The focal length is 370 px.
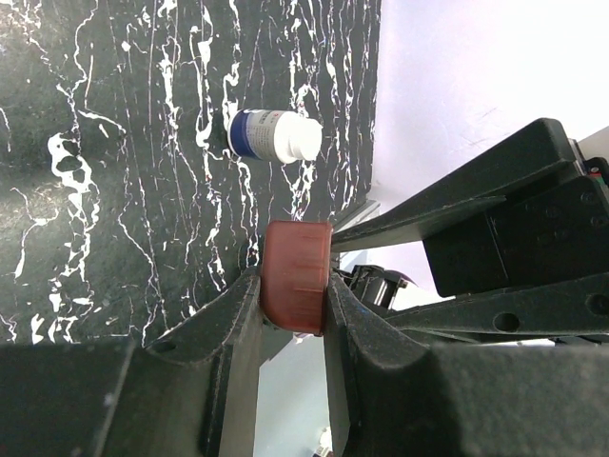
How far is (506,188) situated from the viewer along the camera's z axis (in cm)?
16.0

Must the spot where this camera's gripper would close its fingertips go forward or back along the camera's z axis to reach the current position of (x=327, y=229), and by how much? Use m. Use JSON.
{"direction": "back", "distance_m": 0.022}

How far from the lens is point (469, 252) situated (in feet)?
0.646

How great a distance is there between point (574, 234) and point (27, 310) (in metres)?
0.322

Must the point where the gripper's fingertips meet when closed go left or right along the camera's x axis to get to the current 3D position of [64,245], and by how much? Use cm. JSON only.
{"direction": "left", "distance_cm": 16.6}

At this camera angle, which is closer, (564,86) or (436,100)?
(564,86)

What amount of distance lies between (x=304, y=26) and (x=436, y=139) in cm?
35.1

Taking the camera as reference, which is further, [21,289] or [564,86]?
[564,86]

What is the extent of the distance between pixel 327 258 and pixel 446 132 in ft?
2.097

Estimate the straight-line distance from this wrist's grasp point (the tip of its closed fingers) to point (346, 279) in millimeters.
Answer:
414

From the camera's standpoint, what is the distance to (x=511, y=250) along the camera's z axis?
0.578ft

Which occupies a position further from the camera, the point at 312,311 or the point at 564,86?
the point at 564,86

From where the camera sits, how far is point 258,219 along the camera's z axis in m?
0.461

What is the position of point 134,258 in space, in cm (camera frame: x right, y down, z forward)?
(-14.0, 2.3, 31.9)

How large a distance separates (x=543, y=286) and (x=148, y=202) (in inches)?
11.36

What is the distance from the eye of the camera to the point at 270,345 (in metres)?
0.551

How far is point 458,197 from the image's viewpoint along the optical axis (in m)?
0.169

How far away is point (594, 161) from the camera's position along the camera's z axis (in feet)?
0.509

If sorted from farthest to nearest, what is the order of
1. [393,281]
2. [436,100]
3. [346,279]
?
[436,100]
[346,279]
[393,281]

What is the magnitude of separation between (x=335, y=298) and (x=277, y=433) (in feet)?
2.031

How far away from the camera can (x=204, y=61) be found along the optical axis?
0.339 metres

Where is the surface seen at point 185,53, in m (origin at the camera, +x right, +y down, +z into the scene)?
(-0.097, -0.153, 0.319)

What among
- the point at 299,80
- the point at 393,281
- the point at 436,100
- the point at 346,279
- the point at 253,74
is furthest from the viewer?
the point at 436,100

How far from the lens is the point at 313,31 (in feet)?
1.563

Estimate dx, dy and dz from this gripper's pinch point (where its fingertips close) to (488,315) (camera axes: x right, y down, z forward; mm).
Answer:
(83, 18, 8)

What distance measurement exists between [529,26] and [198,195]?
1.850ft

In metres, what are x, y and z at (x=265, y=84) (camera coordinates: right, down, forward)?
(-0.035, -0.165, 0.418)
